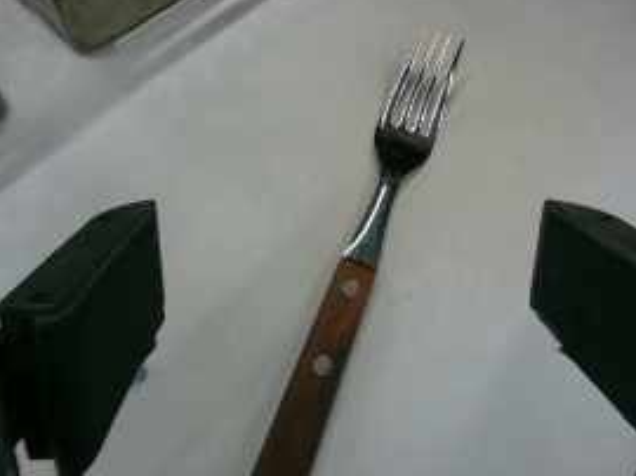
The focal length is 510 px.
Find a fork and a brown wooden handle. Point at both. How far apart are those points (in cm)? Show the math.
Fork: pixel (411, 119), depth: about 21.5 cm
Brown wooden handle: pixel (293, 441), depth: about 14.7 cm
Difference across the image: about 11.3 cm
Depth difference = 21.5 - 14.7 = 6.8 cm
Straight-line distance = sqrt(difference across the image^2 + depth difference^2) = sqrt(11.3^2 + 6.8^2) = 13.2 cm
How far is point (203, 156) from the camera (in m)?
0.20
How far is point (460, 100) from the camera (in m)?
0.22
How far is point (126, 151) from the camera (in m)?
0.19
